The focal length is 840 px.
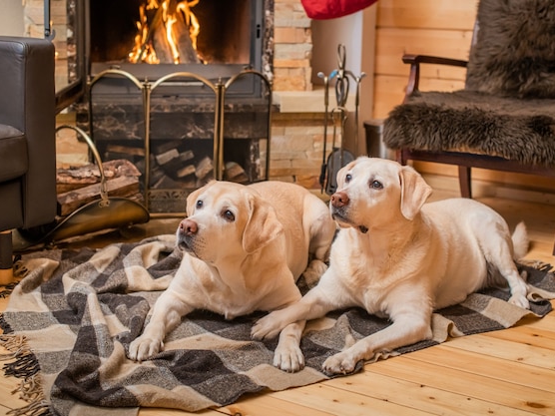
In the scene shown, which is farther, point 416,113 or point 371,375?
point 416,113

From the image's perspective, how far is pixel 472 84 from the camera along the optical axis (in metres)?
3.92

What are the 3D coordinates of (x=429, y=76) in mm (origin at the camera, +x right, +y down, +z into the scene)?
(817, -707, 4480)

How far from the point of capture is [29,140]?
2.80 meters

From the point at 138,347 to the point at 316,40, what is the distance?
264cm

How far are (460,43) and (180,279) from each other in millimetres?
2491

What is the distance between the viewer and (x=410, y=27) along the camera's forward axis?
14.7 ft

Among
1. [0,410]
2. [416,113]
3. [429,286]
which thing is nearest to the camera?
[0,410]

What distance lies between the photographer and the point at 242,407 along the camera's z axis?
6.73ft

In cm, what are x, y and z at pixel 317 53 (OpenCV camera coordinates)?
(22, -84, 454)

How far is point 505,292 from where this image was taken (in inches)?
115

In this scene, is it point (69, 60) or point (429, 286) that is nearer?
point (429, 286)

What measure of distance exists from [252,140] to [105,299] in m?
1.47

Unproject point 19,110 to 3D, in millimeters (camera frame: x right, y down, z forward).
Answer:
(-859, -326, 2795)

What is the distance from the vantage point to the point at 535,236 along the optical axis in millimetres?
3685

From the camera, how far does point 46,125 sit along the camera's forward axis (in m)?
2.85

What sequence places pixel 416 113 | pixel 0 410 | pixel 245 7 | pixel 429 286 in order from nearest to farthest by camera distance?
pixel 0 410 → pixel 429 286 → pixel 416 113 → pixel 245 7

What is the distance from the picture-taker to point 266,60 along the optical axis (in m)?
4.13

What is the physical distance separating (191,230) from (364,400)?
0.63m

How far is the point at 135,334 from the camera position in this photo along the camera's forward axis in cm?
240

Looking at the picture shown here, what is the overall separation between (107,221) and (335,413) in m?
1.64

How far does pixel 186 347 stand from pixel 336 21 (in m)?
2.59

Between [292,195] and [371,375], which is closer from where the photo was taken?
[371,375]
